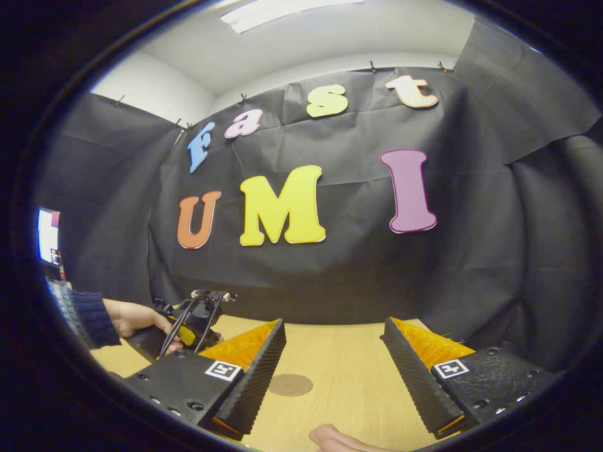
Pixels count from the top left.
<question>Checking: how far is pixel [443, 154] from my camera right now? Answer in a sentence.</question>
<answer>That's 53.3 centimetres.</answer>
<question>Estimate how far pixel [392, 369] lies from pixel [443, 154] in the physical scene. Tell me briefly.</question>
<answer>~75.2 centimetres</answer>
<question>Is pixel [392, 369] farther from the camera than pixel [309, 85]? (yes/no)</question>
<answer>No.</answer>
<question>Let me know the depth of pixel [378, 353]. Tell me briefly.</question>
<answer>40.5 centimetres from the camera.</answer>
